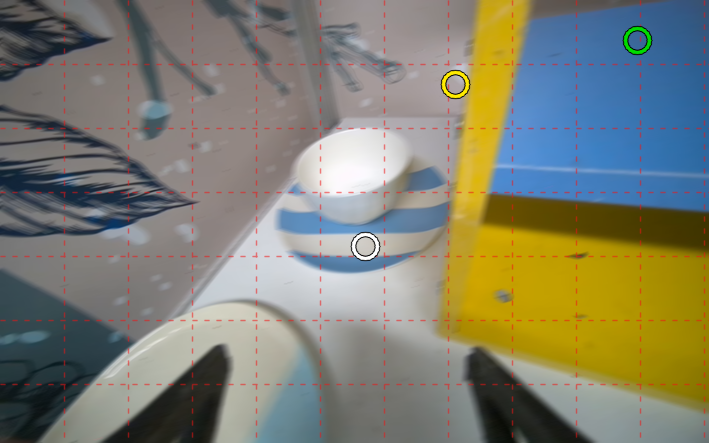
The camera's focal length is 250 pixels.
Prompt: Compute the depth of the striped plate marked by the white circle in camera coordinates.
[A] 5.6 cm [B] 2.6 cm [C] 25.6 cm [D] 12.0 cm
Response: C

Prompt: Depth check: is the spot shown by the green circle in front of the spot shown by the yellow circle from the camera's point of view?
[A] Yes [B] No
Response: A

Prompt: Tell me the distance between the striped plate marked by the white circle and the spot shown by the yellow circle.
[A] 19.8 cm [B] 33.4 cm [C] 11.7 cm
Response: B

